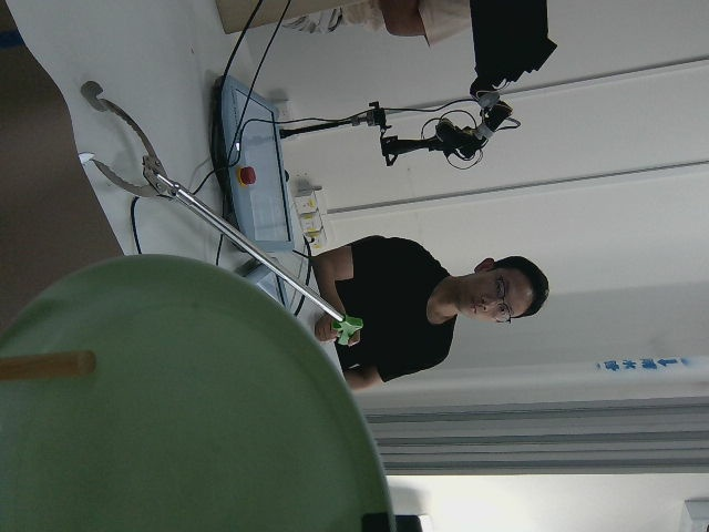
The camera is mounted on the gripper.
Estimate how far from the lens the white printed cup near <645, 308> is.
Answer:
I can't tell, because I don't see any white printed cup.
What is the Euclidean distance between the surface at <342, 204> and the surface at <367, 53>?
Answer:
Best guess: 26.3 inches.
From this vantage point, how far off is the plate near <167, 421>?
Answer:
7.7 inches or so.
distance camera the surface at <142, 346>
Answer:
I'd estimate 7.9 inches.
